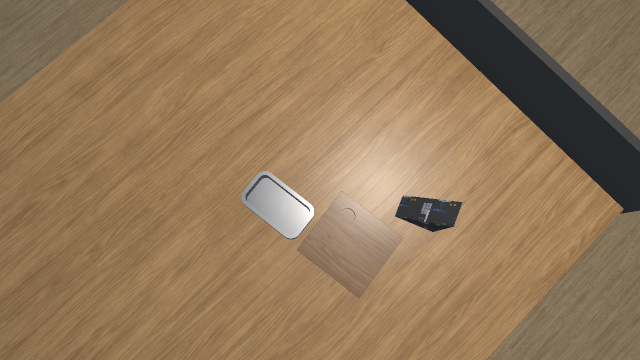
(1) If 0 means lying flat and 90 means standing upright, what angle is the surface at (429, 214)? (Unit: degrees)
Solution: 58
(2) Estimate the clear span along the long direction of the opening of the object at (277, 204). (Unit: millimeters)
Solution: 137
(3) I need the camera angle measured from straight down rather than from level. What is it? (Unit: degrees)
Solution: 10
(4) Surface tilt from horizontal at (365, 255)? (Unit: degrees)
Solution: 0
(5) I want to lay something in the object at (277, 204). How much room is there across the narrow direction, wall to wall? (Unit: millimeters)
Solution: 73
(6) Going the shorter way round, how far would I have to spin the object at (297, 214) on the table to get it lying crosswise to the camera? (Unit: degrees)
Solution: 38
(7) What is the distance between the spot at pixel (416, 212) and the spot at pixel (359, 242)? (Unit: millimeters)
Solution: 141
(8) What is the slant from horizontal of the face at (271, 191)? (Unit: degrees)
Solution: 0
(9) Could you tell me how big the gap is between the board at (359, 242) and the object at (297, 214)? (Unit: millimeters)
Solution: 14
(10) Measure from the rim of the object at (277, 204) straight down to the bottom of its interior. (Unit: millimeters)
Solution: 36
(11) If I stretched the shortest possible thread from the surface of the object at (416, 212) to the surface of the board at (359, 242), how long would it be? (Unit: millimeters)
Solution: 30
